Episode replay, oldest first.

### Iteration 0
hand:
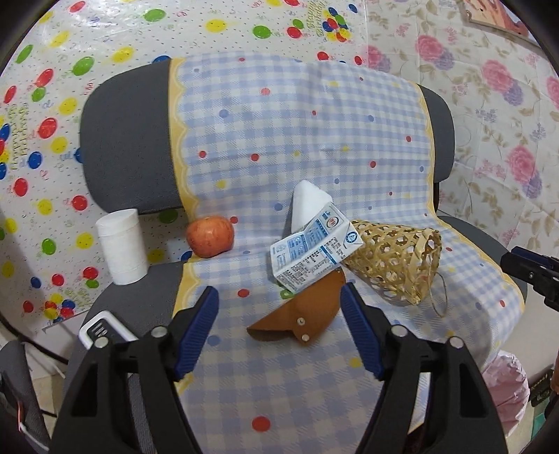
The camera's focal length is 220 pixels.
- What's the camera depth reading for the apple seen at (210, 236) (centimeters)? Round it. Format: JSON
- {"estimate_cm": 33}
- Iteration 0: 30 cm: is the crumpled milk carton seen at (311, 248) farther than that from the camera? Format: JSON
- {"estimate": false}

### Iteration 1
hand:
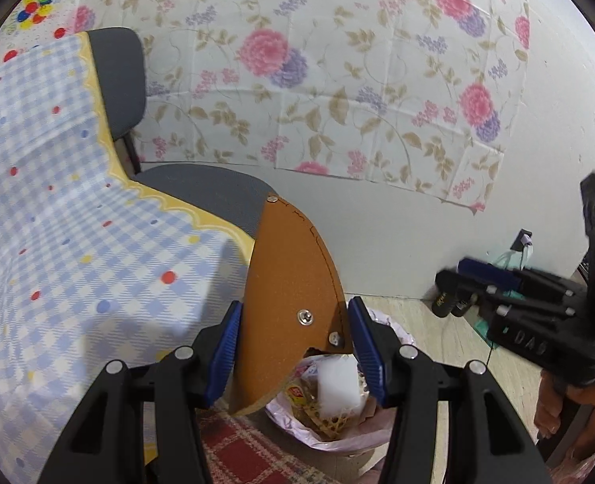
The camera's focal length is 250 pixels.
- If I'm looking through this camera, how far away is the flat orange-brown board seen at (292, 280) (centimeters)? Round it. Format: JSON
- {"estimate_cm": 13}
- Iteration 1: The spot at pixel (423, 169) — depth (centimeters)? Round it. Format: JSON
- {"estimate_cm": 53}
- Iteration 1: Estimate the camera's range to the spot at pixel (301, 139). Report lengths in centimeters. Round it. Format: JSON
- {"estimate_cm": 52}
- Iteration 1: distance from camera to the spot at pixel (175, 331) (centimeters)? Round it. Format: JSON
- {"estimate_cm": 18}
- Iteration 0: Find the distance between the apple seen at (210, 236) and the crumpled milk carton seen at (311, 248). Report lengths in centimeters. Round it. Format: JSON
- {"estimate_cm": 17}
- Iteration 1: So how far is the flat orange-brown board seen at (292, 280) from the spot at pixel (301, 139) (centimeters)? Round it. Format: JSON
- {"estimate_cm": 47}
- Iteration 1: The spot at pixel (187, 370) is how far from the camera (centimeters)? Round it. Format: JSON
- {"estimate_cm": 7}
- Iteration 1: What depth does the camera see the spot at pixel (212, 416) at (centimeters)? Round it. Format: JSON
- {"estimate_cm": 19}
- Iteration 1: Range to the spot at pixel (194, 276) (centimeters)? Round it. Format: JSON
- {"estimate_cm": 21}
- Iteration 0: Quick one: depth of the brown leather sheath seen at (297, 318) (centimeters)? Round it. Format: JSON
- {"estimate_cm": 21}
